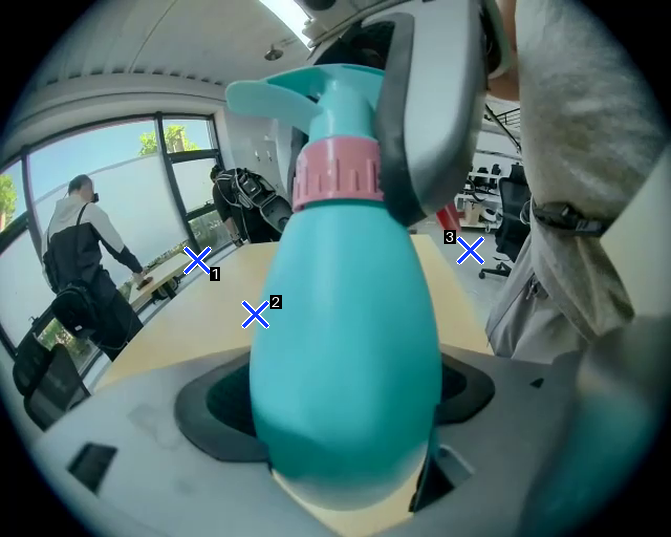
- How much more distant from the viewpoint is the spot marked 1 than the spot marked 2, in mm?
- Approx. 1485 mm.
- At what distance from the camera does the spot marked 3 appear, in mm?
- Approx. 1935 mm.
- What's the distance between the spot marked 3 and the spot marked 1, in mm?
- Approx. 4009 mm.
